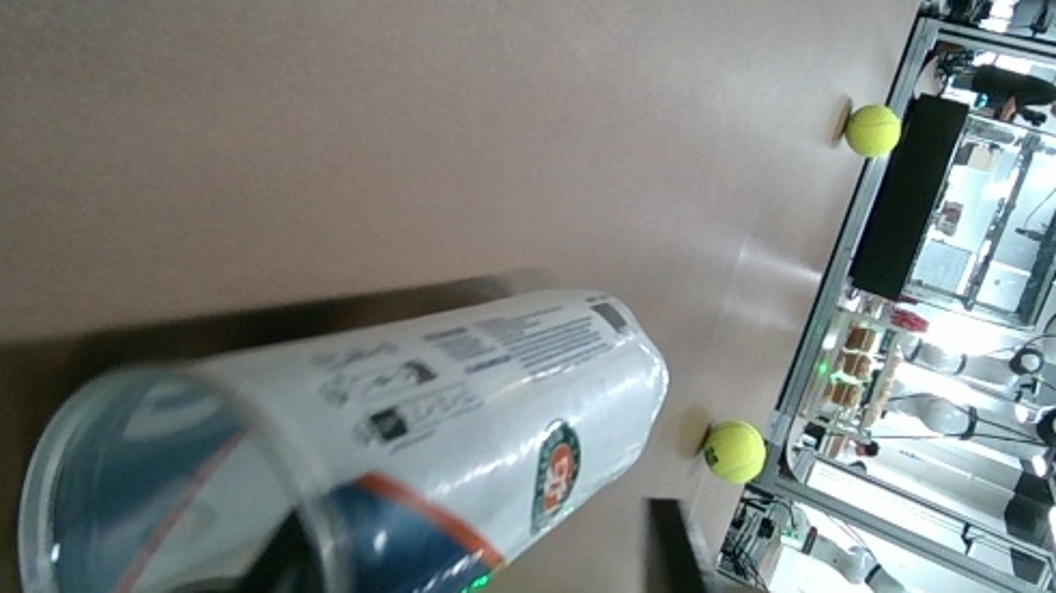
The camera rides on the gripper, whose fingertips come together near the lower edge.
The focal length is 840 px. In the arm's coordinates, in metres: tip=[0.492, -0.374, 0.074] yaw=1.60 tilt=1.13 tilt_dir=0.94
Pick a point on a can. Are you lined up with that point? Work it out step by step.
Can: pixel (424, 445)
Spot straight below the gripper: (427, 531)
Error right in the picture ≈ 0.014 m
Error up in the picture ≈ 0.006 m
Picture right, in the arm's axes = (cos(yaw), sin(yaw)) = (cos(1.60), sin(1.60)) = (-0.029, 1.000)
Picture up, in the arm's axes = (-sin(yaw), cos(yaw)) = (-1.000, -0.029)
Move = error right · picture right + error up · picture up = 0.014 · (-0.029, 1.000) + 0.006 · (-1.000, -0.029) = (-0.006, 0.014) m
Goal = tip + move = (0.492, -0.374) + (-0.006, 0.014) = (0.486, -0.360) m
Distance to move = √((-0.006)² + 0.014²) = 0.015 m
Lined up (within 0.02 m)? 0.015 < 0.02, so yes
